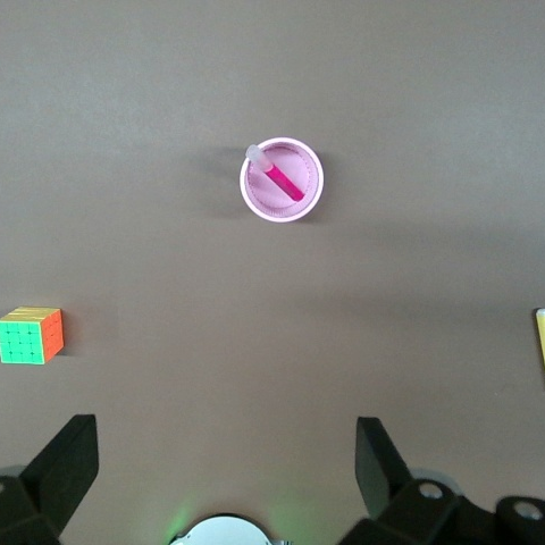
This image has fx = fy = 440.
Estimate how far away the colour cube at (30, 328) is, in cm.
61.3
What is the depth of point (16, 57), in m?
0.537
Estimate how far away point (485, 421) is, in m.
0.639
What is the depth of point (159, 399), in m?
0.646
